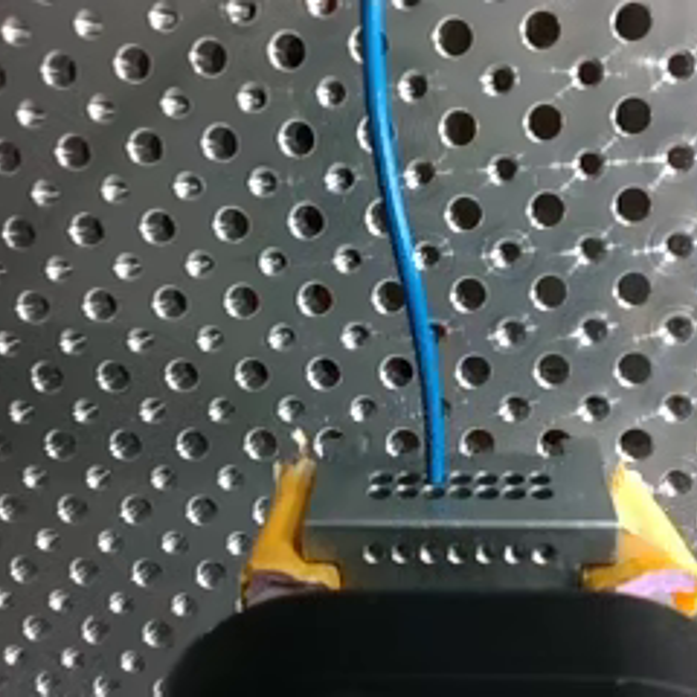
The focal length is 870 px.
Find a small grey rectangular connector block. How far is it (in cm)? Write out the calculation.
Pixel: (506, 530)
Opposite edges: (305, 529), (615, 512)
Size in pixels = √((615 - 305)² + (529 - 512)²) = 310 px
Real size ≈ 4.1 cm
Depth = focal length · real size / size in pixels = 870 · 4.1 / 310 = 11.5 cm
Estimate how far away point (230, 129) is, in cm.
21.7
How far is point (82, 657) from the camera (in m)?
0.272
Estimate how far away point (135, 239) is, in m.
0.229
